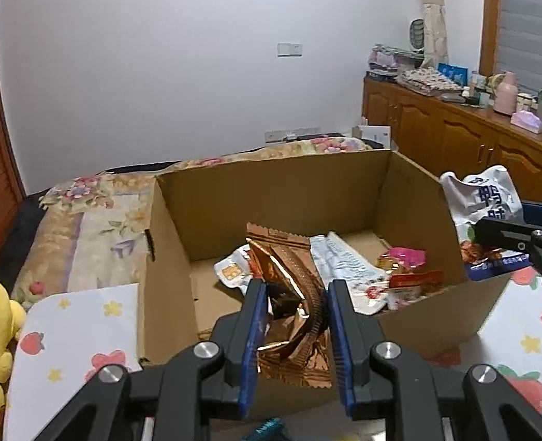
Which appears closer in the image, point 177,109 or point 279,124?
point 177,109

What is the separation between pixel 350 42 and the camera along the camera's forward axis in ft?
6.319

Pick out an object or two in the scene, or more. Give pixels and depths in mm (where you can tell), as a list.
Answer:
- crumpled copper-coloured foil packet (293, 310): 113 mm
- open cardboard box (179, 273)
- low wooden cabinet (469, 133): 1326 mm

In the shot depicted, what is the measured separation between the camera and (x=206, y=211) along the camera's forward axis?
36.6 centimetres

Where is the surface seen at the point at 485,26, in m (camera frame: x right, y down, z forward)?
(1.263, -1.165, 1.314)

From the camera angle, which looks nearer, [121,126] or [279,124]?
[121,126]

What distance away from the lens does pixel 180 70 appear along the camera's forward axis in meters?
1.725

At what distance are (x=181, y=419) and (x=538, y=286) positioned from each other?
1.529 ft

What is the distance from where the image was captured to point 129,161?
191.8 centimetres

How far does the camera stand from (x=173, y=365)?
0.070m

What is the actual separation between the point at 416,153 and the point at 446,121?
0.327 m

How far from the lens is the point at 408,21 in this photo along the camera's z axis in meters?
1.923

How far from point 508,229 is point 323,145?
4.233ft

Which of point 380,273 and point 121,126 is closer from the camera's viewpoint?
point 380,273

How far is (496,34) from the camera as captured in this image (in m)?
1.318

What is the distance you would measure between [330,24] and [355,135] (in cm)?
80.6

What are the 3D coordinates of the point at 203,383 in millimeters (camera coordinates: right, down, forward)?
(-17, 40, 70)

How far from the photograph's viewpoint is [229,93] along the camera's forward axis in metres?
1.897
